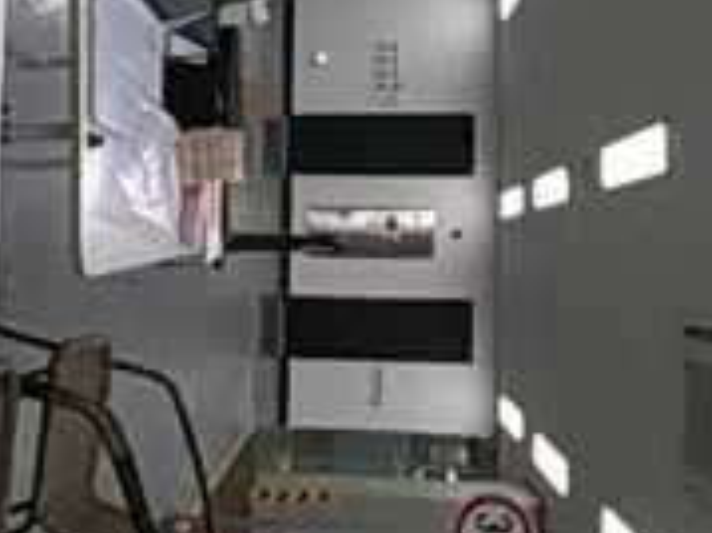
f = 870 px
**Question:** What distance separates the spot at pixel <443, 503> from the spot at pixel <228, 371>?
A: 12.4 feet
B: 7.6 feet
**Answer:** B

**Question:** How much distance separates the camera from the spot at pixel <216, 157>?
A: 2.6 feet
B: 5.5 feet
**Answer:** B

**Question:** For the spot at pixel <415, 228> and the spot at pixel <165, 121>, how much farther from the camera is the first?
A: 28.9 feet
B: 17.4 feet
**Answer:** A

**Question:** How far away from the viewer does the spot at pixel <443, 503> sit?
A: 26.6 feet
B: 7.6 feet
C: 17.5 feet
D: 11.5 feet
**Answer:** A

**Question:** Depth of the spot at pixel <228, 371> from the viewer?
A: 24.7 feet
B: 43.4 feet
**Answer:** A

**Question:** Identify the one closer to the camera: the spot at pixel <125, 196> or the spot at pixel <475, 228>.
A: the spot at pixel <475, 228>
B: the spot at pixel <125, 196>
**Answer:** B

